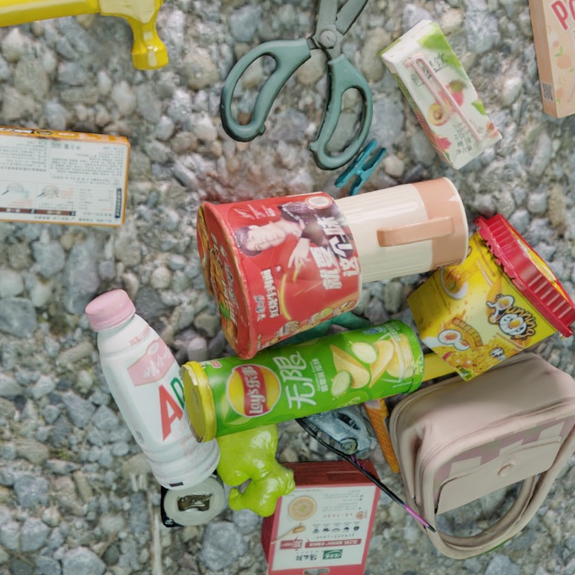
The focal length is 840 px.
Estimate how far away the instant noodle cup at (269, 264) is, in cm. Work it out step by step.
Edges: (251, 200), (251, 357)
True size ≈ 13.5 cm
Size in pixels = 357 - 200 = 157 px
Distance from the camera = focal length · true size / size in pixels = 840 · 13.5 / 157 = 72.2 cm
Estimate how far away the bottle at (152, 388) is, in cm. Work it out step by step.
Edges: (102, 294), (196, 484)
True size ≈ 19.6 cm
Size in pixels = √((196 - 102)² + (484 - 294)²) = 212 px
Distance from the camera = focal length · true size / size in pixels = 840 · 19.6 / 212 = 77.7 cm
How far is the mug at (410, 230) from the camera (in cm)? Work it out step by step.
Edges: (354, 242), (466, 217)
True size ≈ 10.2 cm
Size in pixels = √((466 - 354)² + (242 - 217)²) = 115 px
Distance from the camera = focal length · true size / size in pixels = 840 · 10.2 / 115 = 74.5 cm
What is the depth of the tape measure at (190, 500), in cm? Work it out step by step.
Edges: (160, 512), (227, 494)
True size ≈ 7.1 cm
Size in pixels = √((227 - 160)² + (512 - 494)²) = 69 px
Distance from the camera = focal length · true size / size in pixels = 840 · 7.1 / 69 = 86.4 cm
